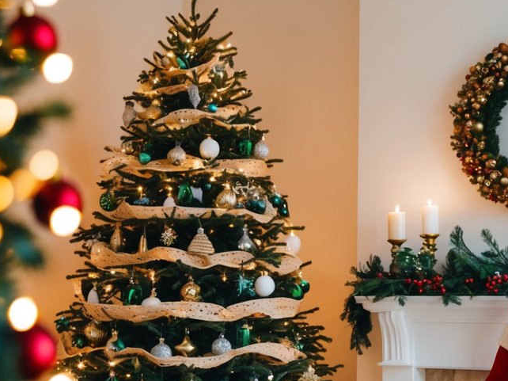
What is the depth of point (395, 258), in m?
4.359
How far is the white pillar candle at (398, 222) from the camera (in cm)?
436.7
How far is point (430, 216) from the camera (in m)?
4.303
